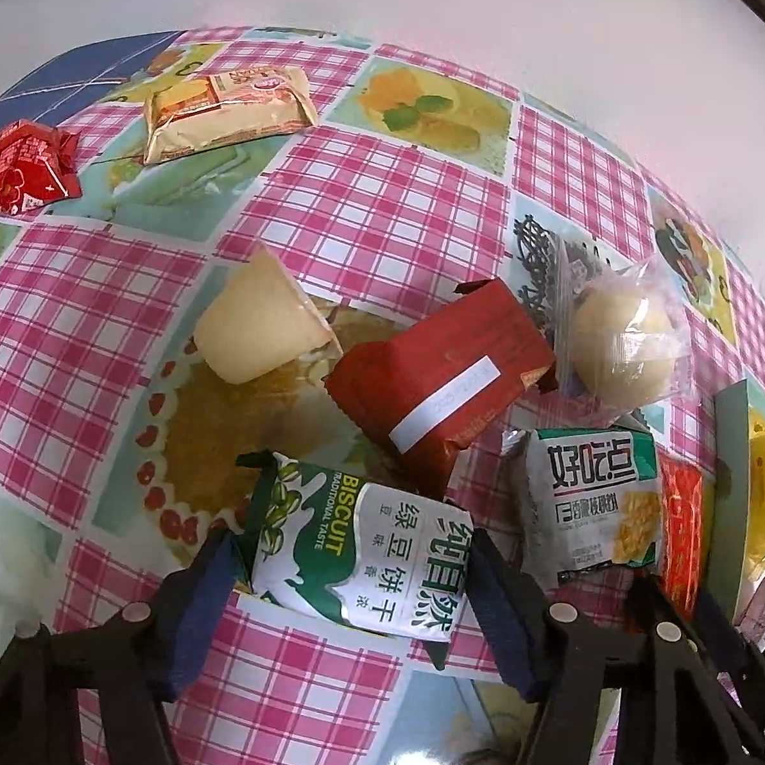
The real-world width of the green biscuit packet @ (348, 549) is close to 4.0 centimeters.
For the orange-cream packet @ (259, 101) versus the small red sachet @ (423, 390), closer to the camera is the small red sachet.
